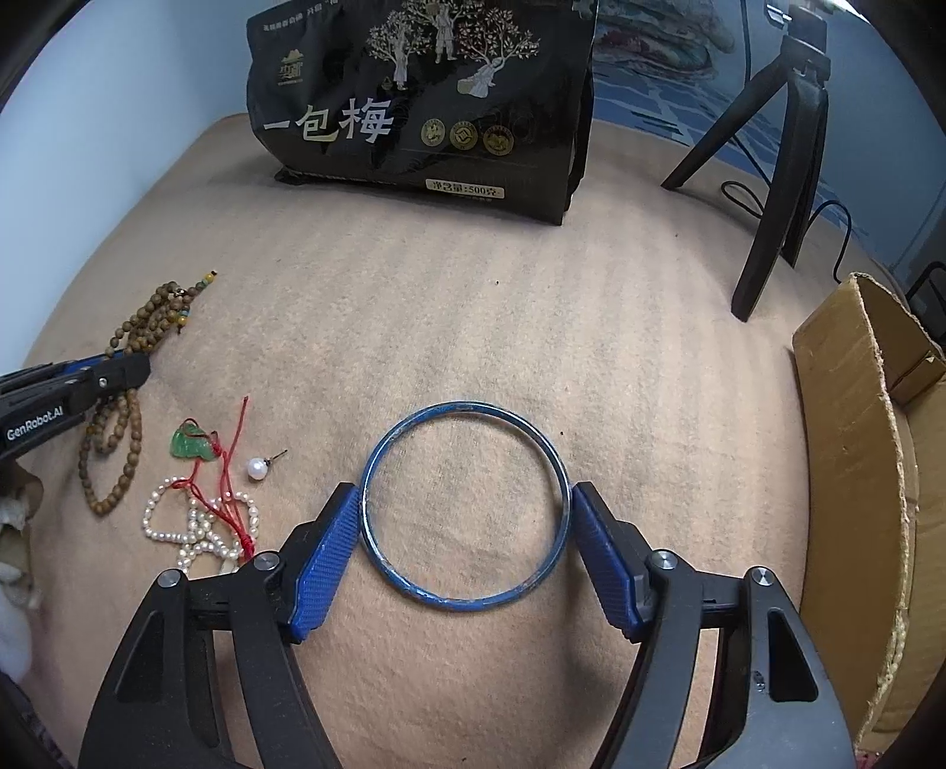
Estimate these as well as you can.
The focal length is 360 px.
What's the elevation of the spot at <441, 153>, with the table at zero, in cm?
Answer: 3.3 cm.
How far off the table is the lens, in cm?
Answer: 12.2 cm.
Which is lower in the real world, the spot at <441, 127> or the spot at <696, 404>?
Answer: The spot at <696, 404>.
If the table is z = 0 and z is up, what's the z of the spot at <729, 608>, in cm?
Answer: 4.6 cm.
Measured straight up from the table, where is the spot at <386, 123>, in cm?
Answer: 4.8 cm.
